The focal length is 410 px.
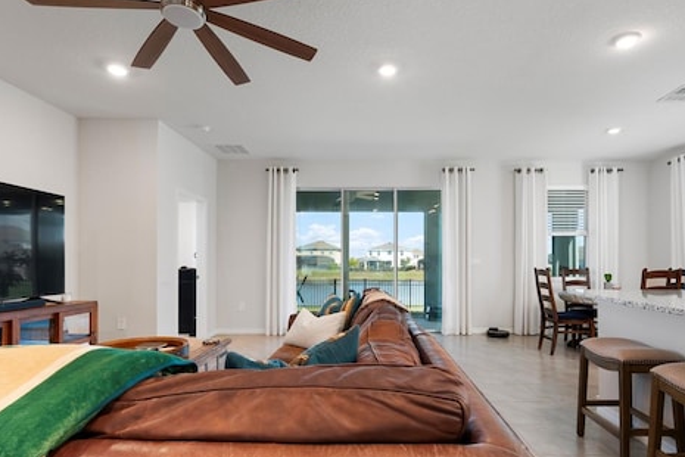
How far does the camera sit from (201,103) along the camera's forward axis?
413cm

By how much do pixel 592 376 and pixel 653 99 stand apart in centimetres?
266

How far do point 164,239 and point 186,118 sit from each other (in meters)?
1.30

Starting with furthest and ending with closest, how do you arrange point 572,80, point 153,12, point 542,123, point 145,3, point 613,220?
point 613,220, point 542,123, point 572,80, point 153,12, point 145,3

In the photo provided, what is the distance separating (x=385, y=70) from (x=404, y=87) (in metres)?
0.39

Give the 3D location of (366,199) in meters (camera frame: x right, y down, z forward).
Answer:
(0.38, -0.42, 6.26)

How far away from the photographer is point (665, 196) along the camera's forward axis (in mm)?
5575

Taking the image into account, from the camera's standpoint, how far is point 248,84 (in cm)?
365

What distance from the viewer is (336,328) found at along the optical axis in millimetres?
2650

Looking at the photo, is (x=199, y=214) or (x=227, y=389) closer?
(x=227, y=389)

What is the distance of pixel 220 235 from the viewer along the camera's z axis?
20.5 ft

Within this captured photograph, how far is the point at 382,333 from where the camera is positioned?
159 centimetres

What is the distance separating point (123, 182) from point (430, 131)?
11.1 feet

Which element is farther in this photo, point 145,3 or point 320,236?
point 320,236

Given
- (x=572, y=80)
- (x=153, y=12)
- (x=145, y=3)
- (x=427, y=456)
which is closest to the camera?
(x=427, y=456)

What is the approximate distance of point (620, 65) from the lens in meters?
3.12

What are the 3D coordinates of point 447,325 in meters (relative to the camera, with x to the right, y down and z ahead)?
(1.55, 1.43, 5.83)

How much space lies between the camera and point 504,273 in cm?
595

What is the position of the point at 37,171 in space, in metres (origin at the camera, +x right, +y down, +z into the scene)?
(-2.80, -0.50, 4.05)

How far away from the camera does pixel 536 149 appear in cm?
542

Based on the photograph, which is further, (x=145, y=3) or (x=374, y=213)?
(x=374, y=213)

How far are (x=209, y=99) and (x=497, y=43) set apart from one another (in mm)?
2567

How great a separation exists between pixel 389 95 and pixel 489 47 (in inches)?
41.6
